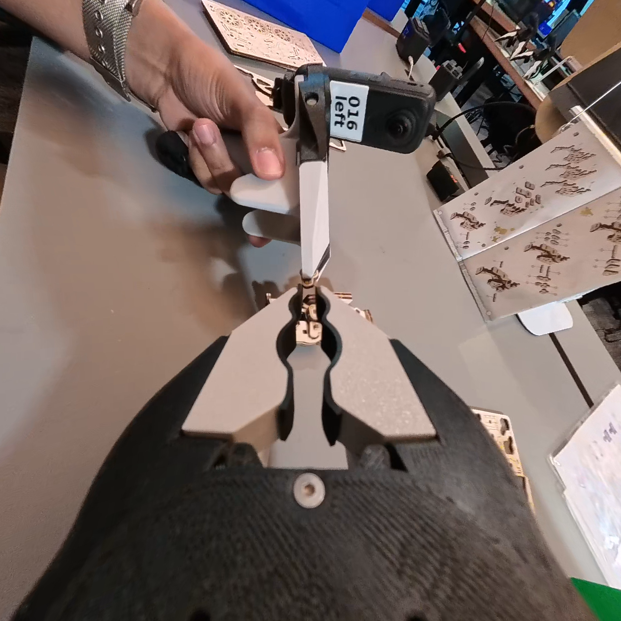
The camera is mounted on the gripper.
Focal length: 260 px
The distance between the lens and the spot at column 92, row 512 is 0.050 m.
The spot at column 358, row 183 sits 0.330 m from the camera.
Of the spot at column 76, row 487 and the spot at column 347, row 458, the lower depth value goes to the spot at column 76, row 487.
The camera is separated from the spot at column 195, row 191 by 0.219 m.
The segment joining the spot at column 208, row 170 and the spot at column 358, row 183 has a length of 0.206 m.
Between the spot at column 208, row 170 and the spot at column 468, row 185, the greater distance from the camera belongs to the spot at column 468, row 185.
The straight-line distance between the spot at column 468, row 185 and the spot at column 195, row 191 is 0.490 m.
